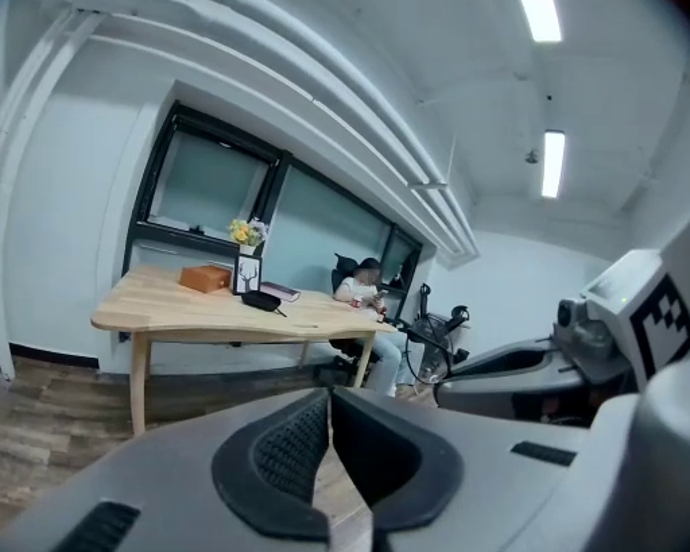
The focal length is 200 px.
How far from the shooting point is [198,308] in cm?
59.0

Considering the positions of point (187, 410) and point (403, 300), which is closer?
point (187, 410)

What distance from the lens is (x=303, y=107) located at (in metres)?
1.201

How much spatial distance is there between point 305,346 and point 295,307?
89.7 cm

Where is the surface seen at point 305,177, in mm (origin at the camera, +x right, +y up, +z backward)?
(-359, 925, -1795)

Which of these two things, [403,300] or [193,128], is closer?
[193,128]

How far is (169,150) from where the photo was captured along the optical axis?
1.038 meters

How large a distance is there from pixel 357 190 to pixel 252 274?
4.913ft

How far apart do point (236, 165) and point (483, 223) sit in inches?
167.73

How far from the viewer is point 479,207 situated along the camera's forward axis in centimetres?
375.9

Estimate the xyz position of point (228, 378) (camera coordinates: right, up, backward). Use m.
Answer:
(-0.852, -0.745, -1.239)

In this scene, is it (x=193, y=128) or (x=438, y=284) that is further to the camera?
(x=438, y=284)

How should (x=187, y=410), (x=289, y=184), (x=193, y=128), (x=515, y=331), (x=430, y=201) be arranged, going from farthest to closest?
(x=515, y=331) > (x=430, y=201) > (x=289, y=184) > (x=193, y=128) > (x=187, y=410)

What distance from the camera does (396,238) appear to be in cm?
301.6

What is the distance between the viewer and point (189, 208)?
1277 mm

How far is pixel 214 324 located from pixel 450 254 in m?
4.179

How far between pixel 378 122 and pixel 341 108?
0.275 m

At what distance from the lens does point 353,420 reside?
79 millimetres

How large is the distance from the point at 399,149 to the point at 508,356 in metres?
1.780

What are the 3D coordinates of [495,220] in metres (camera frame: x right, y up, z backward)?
(2.953, 1.127, -3.511)

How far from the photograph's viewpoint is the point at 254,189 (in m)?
1.566

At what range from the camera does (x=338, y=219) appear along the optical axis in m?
2.192

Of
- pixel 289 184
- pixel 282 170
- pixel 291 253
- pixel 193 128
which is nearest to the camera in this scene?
pixel 193 128
